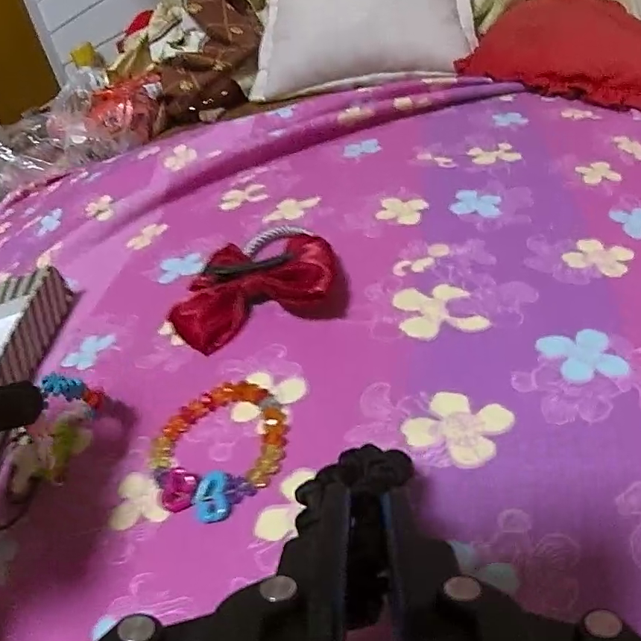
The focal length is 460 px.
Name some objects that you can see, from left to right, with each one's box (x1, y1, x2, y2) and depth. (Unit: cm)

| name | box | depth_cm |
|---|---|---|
| colorful beaded bracelet | [149, 381, 288, 522] | 18.3 |
| red bow hair tie | [168, 234, 346, 356] | 23.6 |

